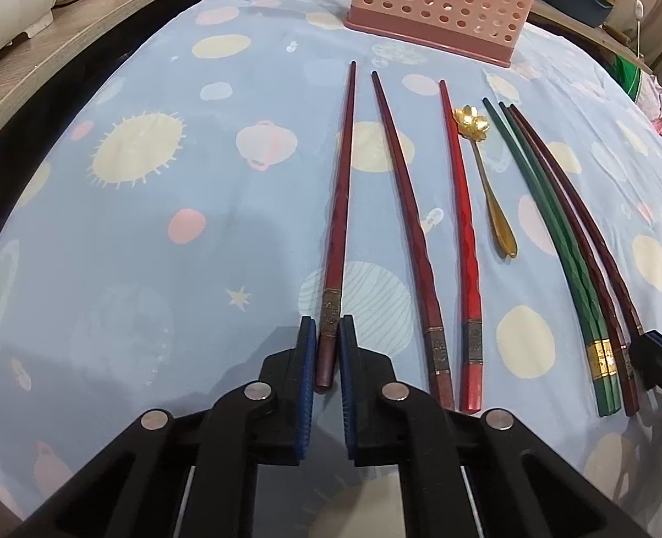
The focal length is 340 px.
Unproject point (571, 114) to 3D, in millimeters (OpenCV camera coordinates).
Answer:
(238, -144, 244)

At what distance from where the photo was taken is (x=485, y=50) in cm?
27.2

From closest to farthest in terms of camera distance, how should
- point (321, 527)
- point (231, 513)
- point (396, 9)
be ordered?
point (231, 513), point (321, 527), point (396, 9)

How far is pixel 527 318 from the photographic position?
0.466 feet

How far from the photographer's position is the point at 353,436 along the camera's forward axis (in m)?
0.068

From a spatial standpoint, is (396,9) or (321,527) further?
(396,9)

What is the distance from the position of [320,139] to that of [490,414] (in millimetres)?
167

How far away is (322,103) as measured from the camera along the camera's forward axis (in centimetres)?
20.4

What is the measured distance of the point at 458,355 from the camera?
0.433 ft

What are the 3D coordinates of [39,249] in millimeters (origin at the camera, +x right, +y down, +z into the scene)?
(-161, -6, 136)

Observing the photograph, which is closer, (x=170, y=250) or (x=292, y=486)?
(x=292, y=486)

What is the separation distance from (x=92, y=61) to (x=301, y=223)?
306 millimetres

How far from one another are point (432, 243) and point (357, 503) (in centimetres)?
11.9

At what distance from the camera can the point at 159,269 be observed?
13.8cm

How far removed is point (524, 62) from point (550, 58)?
0.105m

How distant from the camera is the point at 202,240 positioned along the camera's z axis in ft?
0.483

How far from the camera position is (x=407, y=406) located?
7.1 centimetres

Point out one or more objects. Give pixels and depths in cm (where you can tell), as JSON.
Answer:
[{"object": "gold flower spoon", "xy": [485, 177], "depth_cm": 18.5}, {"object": "blue spotted tablecloth", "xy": [133, 238], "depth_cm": 14.4}, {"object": "pink perforated utensil holder", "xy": [442, 7], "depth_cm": 23.8}, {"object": "wooden counter", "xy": [23, 62]}]
